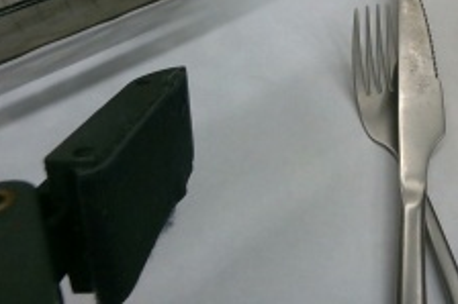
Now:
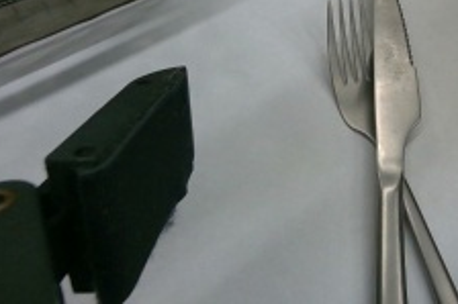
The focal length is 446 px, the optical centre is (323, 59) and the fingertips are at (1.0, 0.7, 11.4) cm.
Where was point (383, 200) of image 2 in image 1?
[405, 218]
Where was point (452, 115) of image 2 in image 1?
out of view
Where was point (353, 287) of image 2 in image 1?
out of view
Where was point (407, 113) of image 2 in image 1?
[431, 127]
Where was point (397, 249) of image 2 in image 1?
[418, 268]
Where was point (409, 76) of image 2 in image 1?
[434, 89]
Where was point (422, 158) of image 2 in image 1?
[444, 174]
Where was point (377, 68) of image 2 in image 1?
[401, 80]
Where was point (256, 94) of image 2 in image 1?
[277, 102]
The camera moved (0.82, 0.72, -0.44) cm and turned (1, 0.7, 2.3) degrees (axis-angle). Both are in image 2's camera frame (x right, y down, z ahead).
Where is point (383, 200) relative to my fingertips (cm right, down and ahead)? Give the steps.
Match in image 1: (405, 218)
Lens distortion: small
With the camera's turn undone = (405, 218) rotated by (-1, -0.7, -2.3) degrees = (406, 223)
Shift in x = 406 - 383 = 23 px
Pixels from centre = 406 - 323 = 83 px
Depth = (focal length * move right - pixels from centre * move ahead) / shift = (446 * 0.82 - 83 * (-0.44)) / 23 = (365.72 - (-36.52)) / 23 = 402.24 / 23 = 17.5 cm
Right of the camera = (x - centre x) * depth / focal length = (383 - 323) * 17.5 / 446 = 2.4 cm
Down from the camera = (y - centre y) * depth / focal length = (200 - 59) * 17.5 / 446 = 5.5 cm
From the fingertips = (right, down, depth) - fingertips = (2.4, 5.5, 17.5) - (1.0, 0.7, 11.4) = (1.4, 4.8, 6.1) cm
If I closed now, would that point be between the fingertips? no
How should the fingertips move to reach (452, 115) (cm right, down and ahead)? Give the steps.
Match in image 1: out of view, so can't triangulate
Estimated depth ~ 21.4 cm
Right of the camera = (x - centre x) * depth / focal length = (452 - 323) * 21.4 / 446 = 6.2 cm
Down from the camera = (y - centre y) * depth / focal length = (115 - 59) * 21.4 / 446 = 2.7 cm
From the fingertips = (right, down, depth) - fingertips = (6.2, 2.7, 21.4) - (1.0, 0.7, 11.4) = (5.2, 2.0, 10.0) cm
If I closed now, would that point be between the fingertips? no
